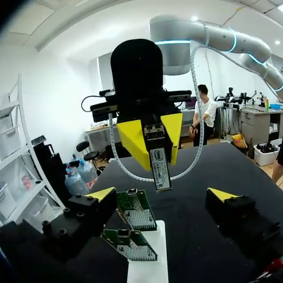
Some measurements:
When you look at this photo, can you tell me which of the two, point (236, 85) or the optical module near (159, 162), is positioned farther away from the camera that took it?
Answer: It would be point (236, 85).
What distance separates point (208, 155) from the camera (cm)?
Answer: 50 cm.
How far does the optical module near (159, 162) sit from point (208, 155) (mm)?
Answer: Approximately 474 mm.
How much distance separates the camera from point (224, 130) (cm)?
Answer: That's 210 cm.
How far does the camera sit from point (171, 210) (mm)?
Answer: About 292 mm from the camera.
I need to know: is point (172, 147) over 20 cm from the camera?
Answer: no
